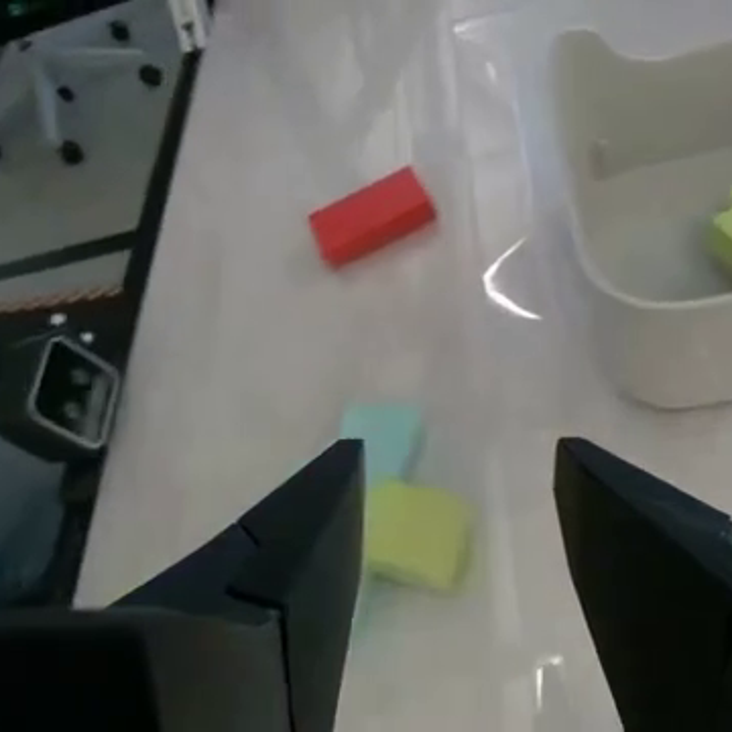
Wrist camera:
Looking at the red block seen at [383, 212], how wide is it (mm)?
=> 30 millimeters
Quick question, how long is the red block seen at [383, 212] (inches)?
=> 2.3 inches
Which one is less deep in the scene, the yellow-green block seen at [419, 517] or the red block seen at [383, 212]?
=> the yellow-green block
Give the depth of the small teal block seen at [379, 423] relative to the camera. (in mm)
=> 265 millimeters
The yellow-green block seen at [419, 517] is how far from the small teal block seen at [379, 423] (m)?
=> 0.049 meters
